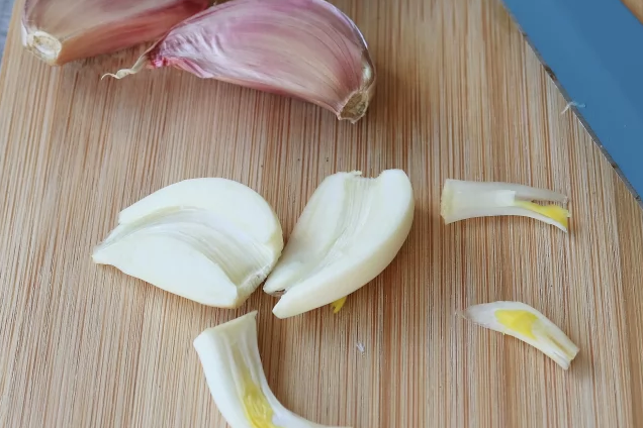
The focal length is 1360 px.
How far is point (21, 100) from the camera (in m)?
0.23
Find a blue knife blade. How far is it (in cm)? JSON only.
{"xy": [612, 70], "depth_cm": 22.7}
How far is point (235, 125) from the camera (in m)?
0.23
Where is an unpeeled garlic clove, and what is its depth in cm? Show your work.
Position in the image: (275, 50)
Endpoints: (166, 36), (372, 68)
Apparent size = √((372 − 166)² + (68 − 36)²) = 208 px
Real size ≈ 3.5 cm
Distance = focal length × real size ÷ apparent size = 1360 × 3.5 ÷ 208 = 22.9 cm
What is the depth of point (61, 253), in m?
0.22
